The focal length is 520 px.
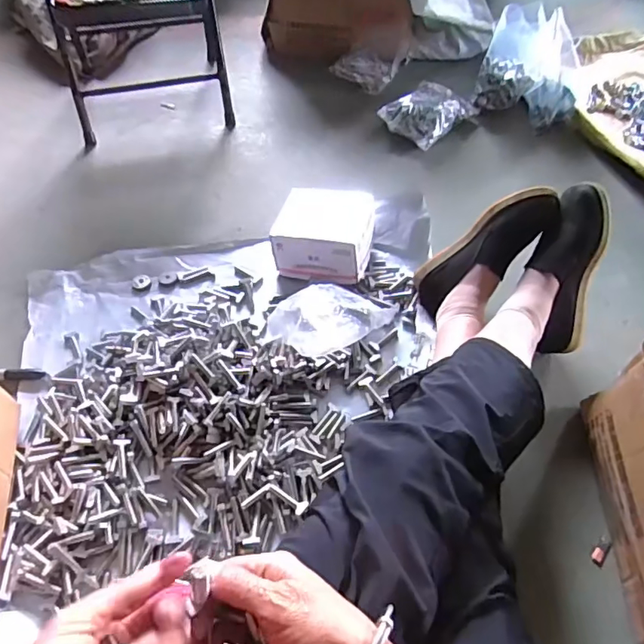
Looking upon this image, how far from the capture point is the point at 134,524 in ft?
2.115

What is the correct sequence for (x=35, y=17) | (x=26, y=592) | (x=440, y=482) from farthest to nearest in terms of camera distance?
1. (x=35, y=17)
2. (x=26, y=592)
3. (x=440, y=482)

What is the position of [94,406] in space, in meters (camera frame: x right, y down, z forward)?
(-0.317, 0.117, 0.721)

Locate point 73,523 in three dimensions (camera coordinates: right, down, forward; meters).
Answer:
(-0.306, 0.248, 0.637)

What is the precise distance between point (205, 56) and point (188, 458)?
1070 mm

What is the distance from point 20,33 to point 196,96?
2.021 ft

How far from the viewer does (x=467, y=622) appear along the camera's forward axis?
0.421 meters

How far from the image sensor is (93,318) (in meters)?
0.849

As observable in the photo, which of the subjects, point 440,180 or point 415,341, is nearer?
point 415,341

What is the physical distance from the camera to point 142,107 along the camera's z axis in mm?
1212

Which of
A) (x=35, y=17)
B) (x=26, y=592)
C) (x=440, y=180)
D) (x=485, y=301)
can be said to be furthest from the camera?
(x=35, y=17)

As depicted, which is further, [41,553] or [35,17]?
[35,17]

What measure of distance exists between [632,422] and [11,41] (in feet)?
5.521

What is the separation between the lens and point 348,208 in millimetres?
864

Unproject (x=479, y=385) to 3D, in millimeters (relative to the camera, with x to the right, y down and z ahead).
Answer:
(173, 70, 569)

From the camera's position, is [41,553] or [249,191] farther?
[249,191]

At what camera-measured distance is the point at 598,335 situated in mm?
834

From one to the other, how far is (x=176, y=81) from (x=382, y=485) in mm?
1192

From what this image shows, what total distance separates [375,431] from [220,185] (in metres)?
0.738

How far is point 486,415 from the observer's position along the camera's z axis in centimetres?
52.7

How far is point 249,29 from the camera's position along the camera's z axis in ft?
4.602

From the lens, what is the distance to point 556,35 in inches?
43.17

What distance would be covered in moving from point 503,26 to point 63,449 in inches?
45.14
